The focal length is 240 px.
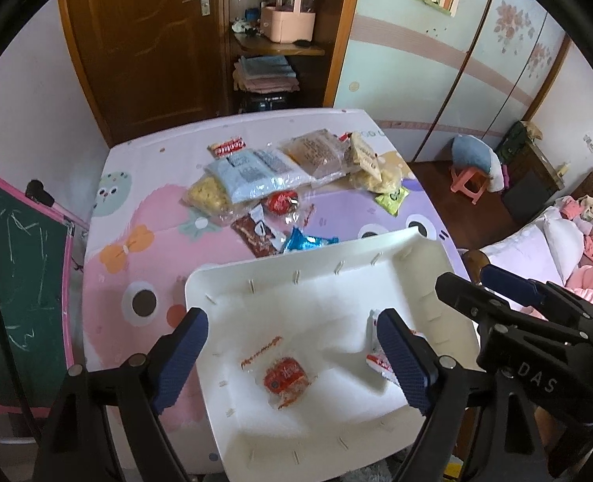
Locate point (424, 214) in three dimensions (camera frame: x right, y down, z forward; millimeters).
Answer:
(247, -52, 417)

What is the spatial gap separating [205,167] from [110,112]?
4.403 feet

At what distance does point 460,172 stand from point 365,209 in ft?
4.950

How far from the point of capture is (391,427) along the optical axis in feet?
0.715

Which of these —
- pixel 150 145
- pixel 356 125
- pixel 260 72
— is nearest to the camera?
pixel 150 145

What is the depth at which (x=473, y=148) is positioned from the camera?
1.189 meters

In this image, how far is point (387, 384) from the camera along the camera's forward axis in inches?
10.65

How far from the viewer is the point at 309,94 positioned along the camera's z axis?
0.976 metres

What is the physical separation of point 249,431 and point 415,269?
0.323m

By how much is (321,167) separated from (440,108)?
1.278 m

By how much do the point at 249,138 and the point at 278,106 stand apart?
797mm

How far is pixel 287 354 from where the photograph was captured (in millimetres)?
280

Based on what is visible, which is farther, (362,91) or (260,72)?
(260,72)

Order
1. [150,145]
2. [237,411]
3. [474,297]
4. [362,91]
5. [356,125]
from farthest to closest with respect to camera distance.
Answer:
[362,91], [356,125], [150,145], [237,411], [474,297]

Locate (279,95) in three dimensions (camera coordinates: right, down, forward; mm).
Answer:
(-78, -724, 1047)

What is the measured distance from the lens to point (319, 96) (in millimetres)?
900

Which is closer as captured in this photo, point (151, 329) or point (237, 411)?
point (237, 411)

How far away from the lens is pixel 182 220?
0.358 meters

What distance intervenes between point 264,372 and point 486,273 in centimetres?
26.5

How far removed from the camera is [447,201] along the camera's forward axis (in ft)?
4.651

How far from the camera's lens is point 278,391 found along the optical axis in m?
0.237

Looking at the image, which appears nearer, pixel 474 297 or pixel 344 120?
pixel 474 297

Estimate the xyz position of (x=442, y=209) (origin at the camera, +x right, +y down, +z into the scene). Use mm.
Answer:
(963, -211, 1374)
